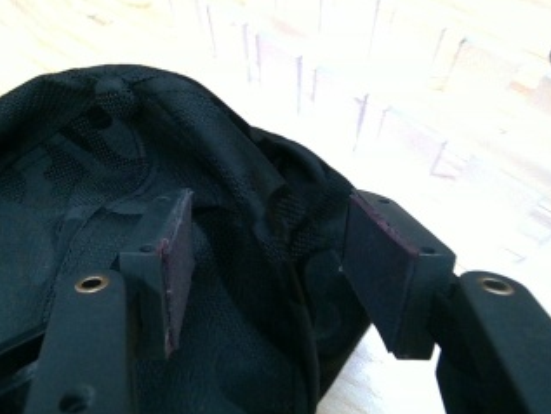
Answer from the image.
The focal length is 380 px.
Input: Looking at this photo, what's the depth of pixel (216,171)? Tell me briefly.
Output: From the lens, pixel (216,171) is about 13.1 cm away.
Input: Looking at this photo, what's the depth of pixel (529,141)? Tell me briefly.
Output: From the lens, pixel (529,141) is about 25.2 cm away.
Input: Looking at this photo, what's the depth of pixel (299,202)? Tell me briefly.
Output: From the lens, pixel (299,202) is about 13.8 cm away.
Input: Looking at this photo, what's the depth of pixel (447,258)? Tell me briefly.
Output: From the lens, pixel (447,258) is about 7.7 cm away.
